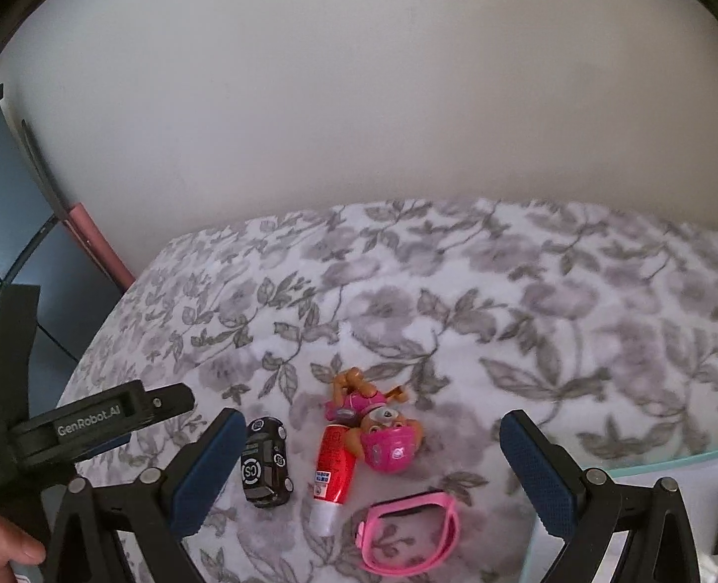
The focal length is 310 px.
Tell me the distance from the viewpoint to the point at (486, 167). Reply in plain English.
About 34.9 cm.
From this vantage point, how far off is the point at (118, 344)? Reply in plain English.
Roughly 44.4 cm.
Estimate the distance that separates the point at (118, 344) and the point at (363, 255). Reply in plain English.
It comes to 49.4 cm.
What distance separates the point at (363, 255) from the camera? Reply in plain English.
33.6 cm from the camera.
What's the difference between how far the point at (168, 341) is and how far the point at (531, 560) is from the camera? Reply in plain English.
Just about 27.6 cm.
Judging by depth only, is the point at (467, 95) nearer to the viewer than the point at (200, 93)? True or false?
true
